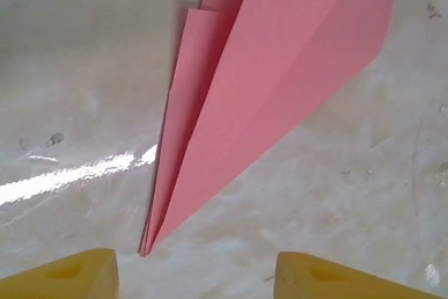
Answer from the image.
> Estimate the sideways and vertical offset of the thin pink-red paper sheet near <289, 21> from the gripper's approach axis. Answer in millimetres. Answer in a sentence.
In the end effector's frame, pointing the fingers straight at the thin pink-red paper sheet near <289, 21> calls for a shift of 36 millimetres to the right and 24 millimetres up.
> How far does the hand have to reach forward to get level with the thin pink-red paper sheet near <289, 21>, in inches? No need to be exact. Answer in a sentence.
Ignoring sideways offset, the thin pink-red paper sheet near <289, 21> is ahead of the fingertips along the tool axis by 4 inches.
